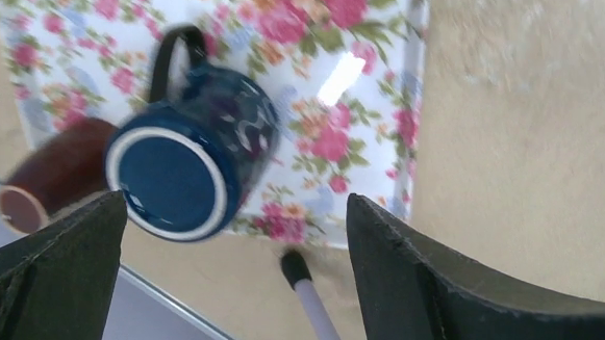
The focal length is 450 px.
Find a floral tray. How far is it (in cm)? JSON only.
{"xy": [353, 1], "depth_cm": 26.4}
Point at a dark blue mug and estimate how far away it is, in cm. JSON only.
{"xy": [192, 152], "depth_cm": 22.6}
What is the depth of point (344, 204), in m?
0.32
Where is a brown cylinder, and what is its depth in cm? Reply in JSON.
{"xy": [51, 180], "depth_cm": 29.0}
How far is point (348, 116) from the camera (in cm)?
29.2
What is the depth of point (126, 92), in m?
0.33
